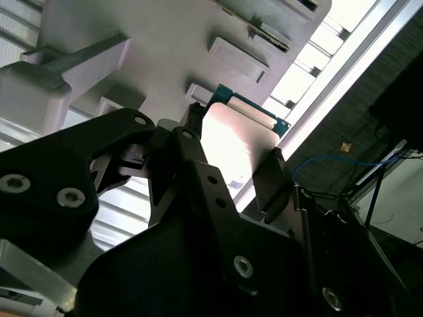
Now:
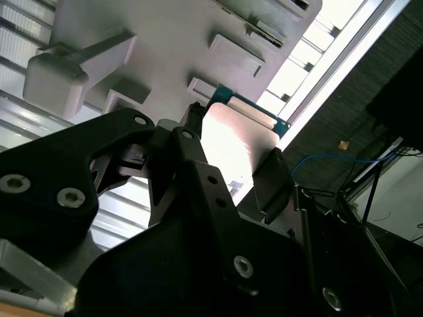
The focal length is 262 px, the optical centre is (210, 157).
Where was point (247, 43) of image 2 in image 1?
[249, 46]
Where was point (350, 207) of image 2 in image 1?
[352, 209]
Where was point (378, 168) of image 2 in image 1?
[381, 171]
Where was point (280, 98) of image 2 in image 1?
[285, 104]
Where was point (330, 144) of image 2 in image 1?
[332, 146]
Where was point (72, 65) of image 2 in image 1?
[52, 74]
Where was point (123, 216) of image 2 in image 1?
[119, 226]
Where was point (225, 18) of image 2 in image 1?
[226, 19]
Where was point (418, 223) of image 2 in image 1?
[421, 226]
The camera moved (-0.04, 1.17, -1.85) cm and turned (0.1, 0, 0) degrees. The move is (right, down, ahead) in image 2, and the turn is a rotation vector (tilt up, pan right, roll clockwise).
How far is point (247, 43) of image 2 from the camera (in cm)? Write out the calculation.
In image 1: (249, 46)
Lens distortion: small
Without the rotation = (249, 46) rotated by (-0.1, 0, 0) degrees = (249, 47)
Shift in y = 47 - 43 = 4 px, too small to triangulate
Estimated depth ≈ 25.7 cm
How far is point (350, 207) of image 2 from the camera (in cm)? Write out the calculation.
In image 1: (352, 209)
Lens distortion: small
Without the rotation = (352, 209) rotated by (-0.1, 0, 0) degrees = (352, 209)
Shift in x = 352 - 350 = 2 px, too small to triangulate
Estimated depth ≈ 121.6 cm
